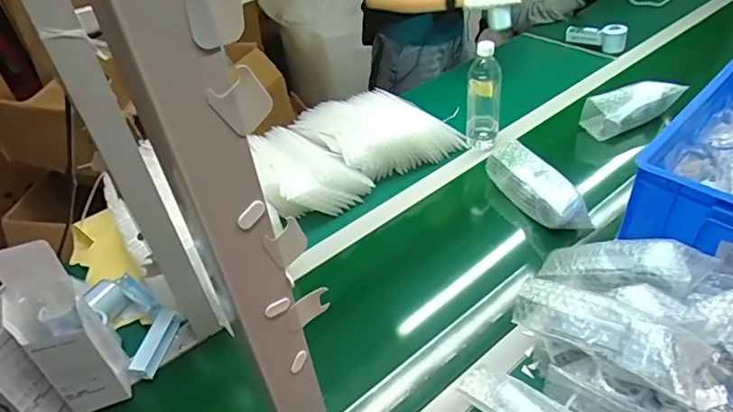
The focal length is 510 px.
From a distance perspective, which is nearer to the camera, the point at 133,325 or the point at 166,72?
the point at 166,72

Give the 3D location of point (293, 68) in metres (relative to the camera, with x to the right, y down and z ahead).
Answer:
(-0.297, -0.562, 2.100)

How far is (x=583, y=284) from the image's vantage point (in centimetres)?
72.0

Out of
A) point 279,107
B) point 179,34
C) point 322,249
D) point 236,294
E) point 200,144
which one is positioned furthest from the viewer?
point 279,107

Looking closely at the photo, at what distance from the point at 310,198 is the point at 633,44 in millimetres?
949

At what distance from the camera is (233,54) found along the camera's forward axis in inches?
66.48

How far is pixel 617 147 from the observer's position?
1067mm

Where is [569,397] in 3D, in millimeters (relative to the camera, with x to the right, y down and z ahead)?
(241, 227, 612)

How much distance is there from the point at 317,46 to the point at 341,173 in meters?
1.040

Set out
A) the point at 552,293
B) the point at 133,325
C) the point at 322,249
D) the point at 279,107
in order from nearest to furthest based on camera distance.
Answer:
the point at 552,293 → the point at 133,325 → the point at 322,249 → the point at 279,107

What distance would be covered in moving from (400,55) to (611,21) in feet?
1.762

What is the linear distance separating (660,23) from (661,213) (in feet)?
2.562

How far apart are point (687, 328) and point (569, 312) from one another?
0.124m

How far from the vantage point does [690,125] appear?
2.781 feet

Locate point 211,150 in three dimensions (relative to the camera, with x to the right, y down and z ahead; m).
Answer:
(-0.075, -0.027, 0.249)

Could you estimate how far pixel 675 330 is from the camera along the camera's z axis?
573 mm

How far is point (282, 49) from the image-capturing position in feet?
6.950

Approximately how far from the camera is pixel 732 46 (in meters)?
1.463

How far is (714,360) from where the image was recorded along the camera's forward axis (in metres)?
0.588

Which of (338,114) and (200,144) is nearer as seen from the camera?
(200,144)

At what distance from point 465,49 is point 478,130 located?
1.446 feet

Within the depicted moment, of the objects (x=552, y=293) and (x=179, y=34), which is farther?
(x=552, y=293)

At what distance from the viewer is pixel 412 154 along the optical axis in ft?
3.371
